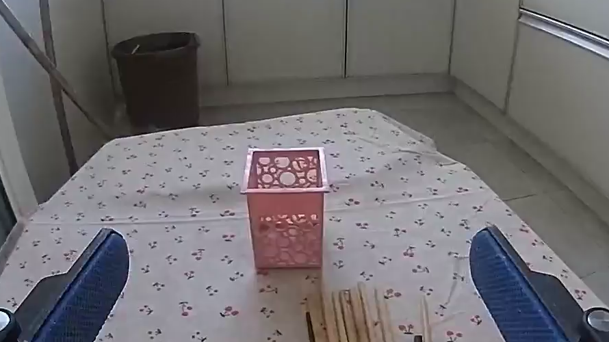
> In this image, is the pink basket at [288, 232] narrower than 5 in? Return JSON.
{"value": true}
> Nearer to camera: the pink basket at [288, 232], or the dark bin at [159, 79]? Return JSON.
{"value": "pink basket"}
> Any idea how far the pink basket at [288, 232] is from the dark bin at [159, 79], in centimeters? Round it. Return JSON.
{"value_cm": 81}
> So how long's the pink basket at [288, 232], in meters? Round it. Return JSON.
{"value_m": 0.12}
